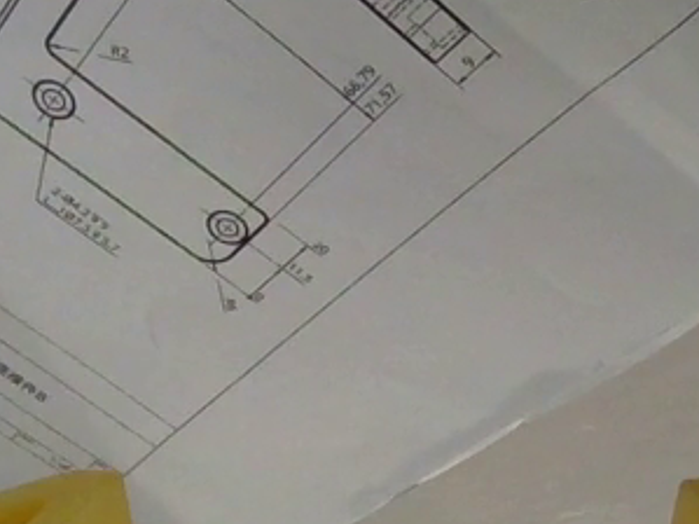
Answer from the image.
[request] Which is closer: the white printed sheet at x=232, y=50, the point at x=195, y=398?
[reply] the white printed sheet at x=232, y=50
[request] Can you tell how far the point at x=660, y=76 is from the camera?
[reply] 12.9 cm
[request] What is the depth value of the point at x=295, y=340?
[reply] 17.7 cm
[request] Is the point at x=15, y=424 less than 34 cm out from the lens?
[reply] yep
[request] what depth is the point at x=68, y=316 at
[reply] 18.7 cm
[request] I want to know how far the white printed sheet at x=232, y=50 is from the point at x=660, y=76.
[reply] 6.4 cm
